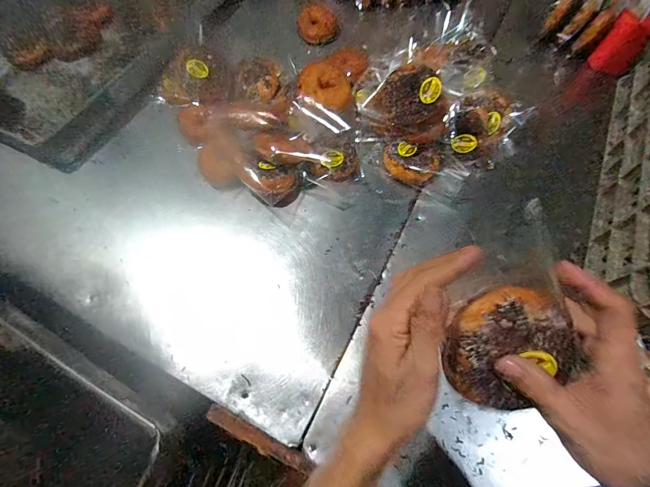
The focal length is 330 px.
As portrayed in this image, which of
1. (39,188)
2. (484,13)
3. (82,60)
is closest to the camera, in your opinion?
(39,188)

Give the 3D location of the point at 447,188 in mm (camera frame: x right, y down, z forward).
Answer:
(221, -98, 599)

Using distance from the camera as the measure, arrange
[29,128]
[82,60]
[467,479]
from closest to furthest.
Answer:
[467,479] < [29,128] < [82,60]

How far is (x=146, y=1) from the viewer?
80.7 cm

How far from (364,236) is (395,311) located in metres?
0.36

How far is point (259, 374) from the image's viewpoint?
1.595 feet

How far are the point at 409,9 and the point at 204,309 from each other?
85.0 centimetres

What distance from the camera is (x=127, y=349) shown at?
487mm

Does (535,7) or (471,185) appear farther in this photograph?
(535,7)

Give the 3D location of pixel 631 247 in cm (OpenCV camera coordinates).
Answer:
(40.9, 0.5, 44.5)

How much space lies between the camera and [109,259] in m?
0.54

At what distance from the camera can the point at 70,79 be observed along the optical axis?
2.397ft

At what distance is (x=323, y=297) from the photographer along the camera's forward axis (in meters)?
0.53

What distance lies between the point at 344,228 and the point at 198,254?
0.835ft

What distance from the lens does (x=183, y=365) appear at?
49.0 centimetres

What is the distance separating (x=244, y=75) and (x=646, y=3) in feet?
2.69

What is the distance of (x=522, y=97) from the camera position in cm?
89.4

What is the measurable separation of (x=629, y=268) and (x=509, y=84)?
2.210 ft

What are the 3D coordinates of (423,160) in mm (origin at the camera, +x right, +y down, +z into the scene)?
(177, -148, 598)

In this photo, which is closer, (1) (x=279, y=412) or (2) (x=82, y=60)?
(1) (x=279, y=412)

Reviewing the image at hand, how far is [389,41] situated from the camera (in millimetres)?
871

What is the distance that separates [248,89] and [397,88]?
0.29 metres

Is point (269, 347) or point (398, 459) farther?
point (269, 347)
